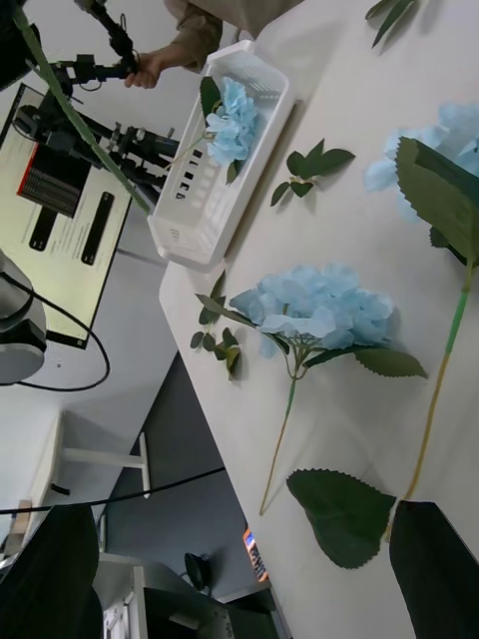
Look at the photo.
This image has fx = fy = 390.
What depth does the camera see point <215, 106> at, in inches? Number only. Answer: 29.4
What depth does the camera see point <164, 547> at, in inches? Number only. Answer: 97.7
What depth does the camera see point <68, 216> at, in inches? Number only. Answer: 77.1
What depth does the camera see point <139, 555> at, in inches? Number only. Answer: 111.1
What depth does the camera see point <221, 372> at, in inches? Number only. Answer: 25.2
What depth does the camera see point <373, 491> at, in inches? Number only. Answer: 12.5
